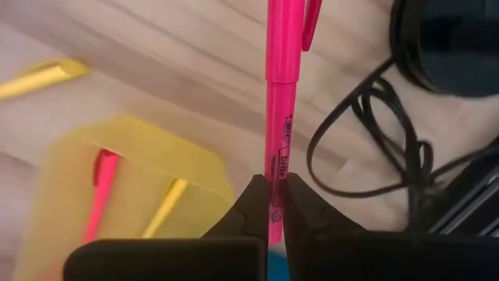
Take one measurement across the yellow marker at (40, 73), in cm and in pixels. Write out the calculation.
Actual span: about 1.7 cm
Endpoints: (38, 64), (45, 86)
Apparent span = sqrt((45 - 38)^2 + (86 - 64)^2) = 23 px
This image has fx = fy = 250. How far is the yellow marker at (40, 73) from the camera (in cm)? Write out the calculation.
Depth = focal length * actual span / apparent span = 250 * 1.7 / 23 = 18.5 cm
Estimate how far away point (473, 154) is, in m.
0.240
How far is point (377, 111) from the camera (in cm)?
22.4
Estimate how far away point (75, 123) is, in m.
0.213
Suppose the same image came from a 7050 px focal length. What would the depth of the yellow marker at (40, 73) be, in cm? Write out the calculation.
Depth = focal length * actual span / apparent span = 7050 * 1.7 / 23 = 521.1 cm
